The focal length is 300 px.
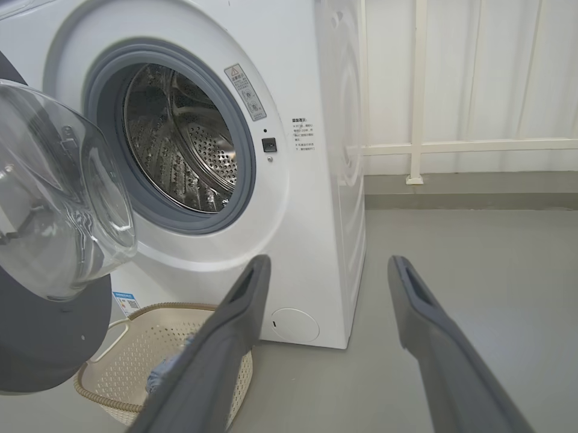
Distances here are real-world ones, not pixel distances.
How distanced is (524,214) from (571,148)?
30.1 cm

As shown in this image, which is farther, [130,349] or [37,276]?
[130,349]

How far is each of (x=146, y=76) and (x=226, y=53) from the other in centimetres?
29.2

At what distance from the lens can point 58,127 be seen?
1.223 ft

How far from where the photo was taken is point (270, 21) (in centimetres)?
36.7

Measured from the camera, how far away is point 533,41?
0.88 metres

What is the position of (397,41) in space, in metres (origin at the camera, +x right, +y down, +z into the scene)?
(0.374, -0.607, 0.999)

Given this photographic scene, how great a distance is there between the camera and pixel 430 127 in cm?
111.2

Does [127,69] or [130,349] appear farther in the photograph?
[130,349]

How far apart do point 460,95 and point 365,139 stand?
0.38m

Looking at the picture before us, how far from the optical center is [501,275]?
28.86 inches

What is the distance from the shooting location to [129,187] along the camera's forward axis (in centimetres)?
59.8

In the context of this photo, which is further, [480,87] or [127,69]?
[480,87]

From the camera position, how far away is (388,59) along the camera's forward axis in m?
1.04

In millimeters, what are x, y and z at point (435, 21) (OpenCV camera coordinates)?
(488, -659, 951)

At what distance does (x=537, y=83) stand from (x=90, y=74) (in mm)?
1258

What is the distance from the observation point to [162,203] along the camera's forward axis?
0.63 metres

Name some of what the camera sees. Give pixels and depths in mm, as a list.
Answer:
- cream basket (133, 359): 629 mm
- white washing machine (308, 230): 489 mm
- white railing (507, 144): 1006 mm
